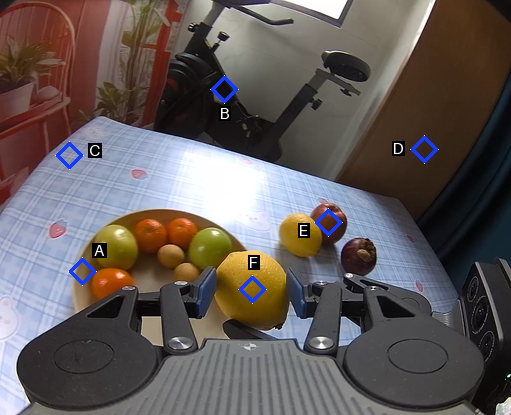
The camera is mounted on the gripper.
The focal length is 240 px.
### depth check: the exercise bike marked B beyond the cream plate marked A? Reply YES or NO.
YES

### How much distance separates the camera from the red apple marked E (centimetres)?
31.5cm from the camera.

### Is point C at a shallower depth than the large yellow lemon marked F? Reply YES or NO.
NO

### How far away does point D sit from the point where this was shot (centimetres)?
It's 50.9cm away.

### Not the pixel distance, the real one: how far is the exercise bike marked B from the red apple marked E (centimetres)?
Best guess: 79.8cm.

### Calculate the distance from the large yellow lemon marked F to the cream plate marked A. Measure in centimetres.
15.3cm or so.

